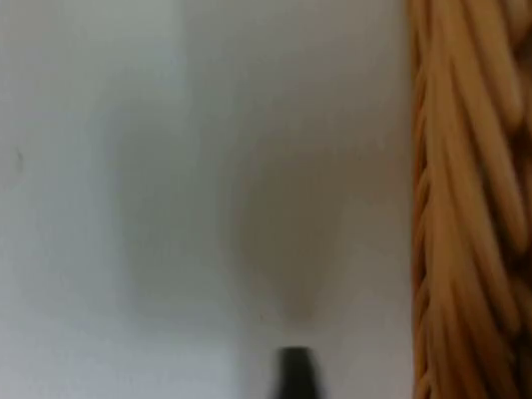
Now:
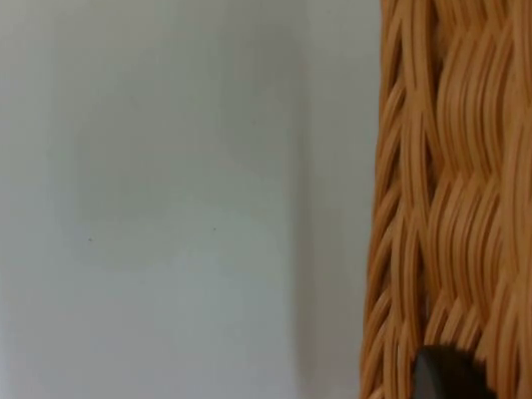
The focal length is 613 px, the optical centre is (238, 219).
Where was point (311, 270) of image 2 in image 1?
out of view
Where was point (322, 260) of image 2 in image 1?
out of view
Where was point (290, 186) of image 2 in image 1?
out of view
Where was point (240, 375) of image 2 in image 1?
out of view
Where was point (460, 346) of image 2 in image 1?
moved
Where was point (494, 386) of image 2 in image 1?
on the gripper
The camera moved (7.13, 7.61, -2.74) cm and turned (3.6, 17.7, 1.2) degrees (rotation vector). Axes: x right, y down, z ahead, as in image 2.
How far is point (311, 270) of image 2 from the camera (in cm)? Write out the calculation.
Match in image 1: out of view, so can't triangulate
Depth by eye ≈ 25.6 cm
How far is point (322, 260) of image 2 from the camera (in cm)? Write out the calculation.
Match in image 1: out of view, so can't triangulate
Depth by eye ≈ 25.8 cm
